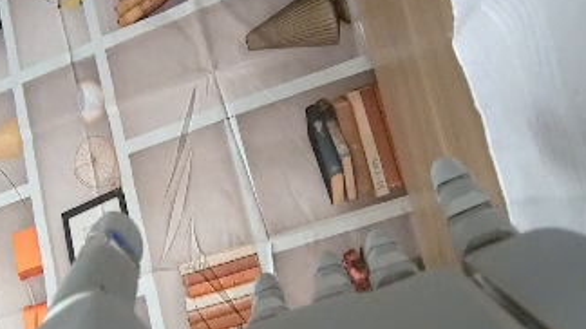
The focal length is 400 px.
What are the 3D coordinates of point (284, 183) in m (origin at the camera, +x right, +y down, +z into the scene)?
(-0.014, 0.023, 0.510)

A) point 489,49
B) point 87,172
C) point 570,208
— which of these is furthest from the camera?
point 87,172

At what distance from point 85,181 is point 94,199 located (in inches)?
1.11

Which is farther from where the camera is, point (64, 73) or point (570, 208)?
point (64, 73)

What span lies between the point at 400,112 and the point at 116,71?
38.3 centimetres

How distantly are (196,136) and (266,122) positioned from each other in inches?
3.76

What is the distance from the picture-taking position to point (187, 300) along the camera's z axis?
0.489 metres

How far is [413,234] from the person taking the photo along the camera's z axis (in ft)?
1.650

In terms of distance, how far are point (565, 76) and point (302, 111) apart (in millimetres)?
353

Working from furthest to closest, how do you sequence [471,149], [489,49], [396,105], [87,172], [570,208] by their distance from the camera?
[87,172]
[396,105]
[471,149]
[489,49]
[570,208]

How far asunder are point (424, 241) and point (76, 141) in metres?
0.471

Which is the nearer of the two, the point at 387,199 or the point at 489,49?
the point at 489,49

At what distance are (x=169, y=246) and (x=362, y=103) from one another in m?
0.298

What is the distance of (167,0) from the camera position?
56.4 cm

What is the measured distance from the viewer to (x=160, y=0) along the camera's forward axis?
56.5cm

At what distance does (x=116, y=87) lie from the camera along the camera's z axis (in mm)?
548

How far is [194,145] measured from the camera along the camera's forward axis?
1.718 feet

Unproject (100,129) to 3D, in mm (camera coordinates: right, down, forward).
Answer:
(-273, -45, 539)

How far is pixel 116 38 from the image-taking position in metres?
0.561

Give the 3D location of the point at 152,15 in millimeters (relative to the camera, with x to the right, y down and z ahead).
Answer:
(-202, -193, 562)

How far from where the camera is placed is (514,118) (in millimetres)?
233

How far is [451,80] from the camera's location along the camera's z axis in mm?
309

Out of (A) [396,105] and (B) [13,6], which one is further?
(B) [13,6]
